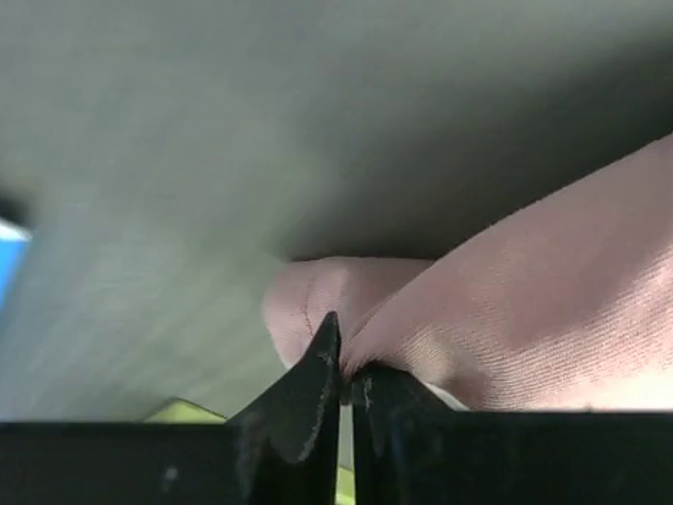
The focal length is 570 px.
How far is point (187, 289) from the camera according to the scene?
211mm

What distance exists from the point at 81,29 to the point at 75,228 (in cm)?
7.9

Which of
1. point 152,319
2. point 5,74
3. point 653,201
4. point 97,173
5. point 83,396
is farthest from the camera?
point 83,396

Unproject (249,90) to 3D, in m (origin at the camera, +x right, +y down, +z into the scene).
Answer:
(-0.021, -0.040, 0.140)

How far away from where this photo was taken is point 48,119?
15.7 cm

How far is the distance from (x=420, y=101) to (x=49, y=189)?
119 millimetres

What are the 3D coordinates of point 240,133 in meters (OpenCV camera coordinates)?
(-0.025, -0.031, 0.151)

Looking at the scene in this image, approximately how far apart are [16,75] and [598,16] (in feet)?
0.457

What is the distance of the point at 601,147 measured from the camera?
0.137 metres

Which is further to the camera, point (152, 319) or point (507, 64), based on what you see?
point (152, 319)

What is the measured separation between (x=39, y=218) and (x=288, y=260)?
84mm

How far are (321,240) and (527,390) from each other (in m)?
0.084

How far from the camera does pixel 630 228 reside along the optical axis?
116mm

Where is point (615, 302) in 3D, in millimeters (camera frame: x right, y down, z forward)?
(56, 10, 111)

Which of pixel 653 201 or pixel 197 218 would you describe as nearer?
pixel 653 201

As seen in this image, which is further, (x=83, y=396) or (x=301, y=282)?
(x=83, y=396)

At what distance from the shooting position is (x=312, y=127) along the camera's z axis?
0.480 ft

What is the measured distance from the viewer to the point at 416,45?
124mm

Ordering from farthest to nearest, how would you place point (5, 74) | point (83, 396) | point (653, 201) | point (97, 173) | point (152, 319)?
point (83, 396) > point (152, 319) > point (97, 173) > point (5, 74) > point (653, 201)

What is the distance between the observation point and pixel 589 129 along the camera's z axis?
13.3 centimetres

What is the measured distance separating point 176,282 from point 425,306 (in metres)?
0.116

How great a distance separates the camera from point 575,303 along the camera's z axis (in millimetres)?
115

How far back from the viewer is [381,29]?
0.403 feet
